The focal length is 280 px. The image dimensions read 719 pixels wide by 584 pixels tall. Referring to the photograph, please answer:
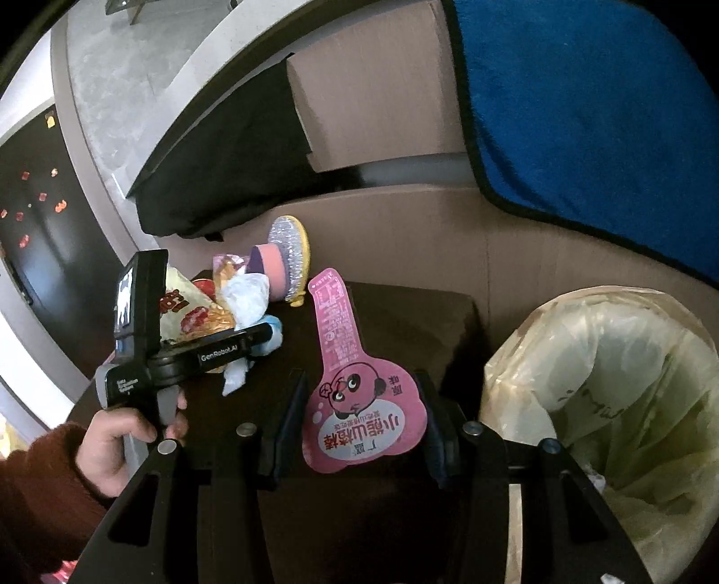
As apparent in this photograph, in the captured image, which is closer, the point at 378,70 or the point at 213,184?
the point at 378,70

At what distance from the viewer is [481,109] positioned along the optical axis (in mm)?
135

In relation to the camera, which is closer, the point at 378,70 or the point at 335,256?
the point at 378,70

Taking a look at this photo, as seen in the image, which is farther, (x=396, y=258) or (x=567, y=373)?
(x=396, y=258)

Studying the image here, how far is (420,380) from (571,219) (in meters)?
0.168

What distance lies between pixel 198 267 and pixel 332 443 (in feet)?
2.201

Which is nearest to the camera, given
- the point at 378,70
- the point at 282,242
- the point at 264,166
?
the point at 378,70

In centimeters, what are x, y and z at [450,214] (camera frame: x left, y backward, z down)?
(-7.9, -21.7, -7.6)

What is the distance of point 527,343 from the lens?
159 millimetres

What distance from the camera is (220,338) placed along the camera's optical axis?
19.7cm

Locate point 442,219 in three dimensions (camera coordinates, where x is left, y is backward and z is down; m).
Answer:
(-0.073, -0.224, -0.074)

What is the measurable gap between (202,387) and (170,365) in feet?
0.454

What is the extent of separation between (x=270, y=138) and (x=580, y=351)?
1.112 ft

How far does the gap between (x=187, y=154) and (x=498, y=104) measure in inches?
15.83

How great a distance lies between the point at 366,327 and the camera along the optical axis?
0.884 feet

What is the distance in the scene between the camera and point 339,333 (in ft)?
0.397

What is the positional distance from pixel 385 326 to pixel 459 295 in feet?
0.268

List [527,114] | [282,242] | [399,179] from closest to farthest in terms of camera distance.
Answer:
[527,114], [399,179], [282,242]

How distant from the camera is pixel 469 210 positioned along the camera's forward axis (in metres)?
0.205

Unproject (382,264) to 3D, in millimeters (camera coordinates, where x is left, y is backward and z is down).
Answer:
(-27, -299, -43)

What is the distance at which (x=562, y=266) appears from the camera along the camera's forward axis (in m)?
0.185

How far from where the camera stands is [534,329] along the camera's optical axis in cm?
16.4

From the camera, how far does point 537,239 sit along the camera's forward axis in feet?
0.608
